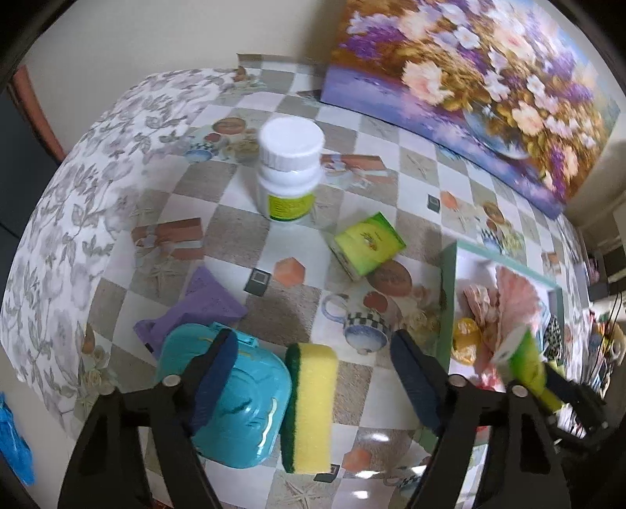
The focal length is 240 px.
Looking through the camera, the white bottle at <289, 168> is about seventeen centimetres away.
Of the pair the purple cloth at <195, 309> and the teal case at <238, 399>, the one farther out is the purple cloth.
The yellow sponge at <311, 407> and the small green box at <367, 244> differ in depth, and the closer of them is the yellow sponge.
